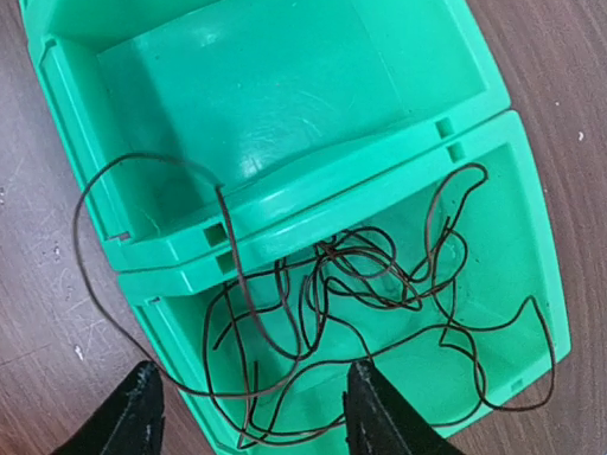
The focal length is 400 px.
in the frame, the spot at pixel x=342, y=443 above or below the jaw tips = below
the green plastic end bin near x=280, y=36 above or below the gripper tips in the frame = above
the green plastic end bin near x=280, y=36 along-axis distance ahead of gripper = 16 cm
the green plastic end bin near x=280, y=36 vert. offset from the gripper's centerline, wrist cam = 7 cm up
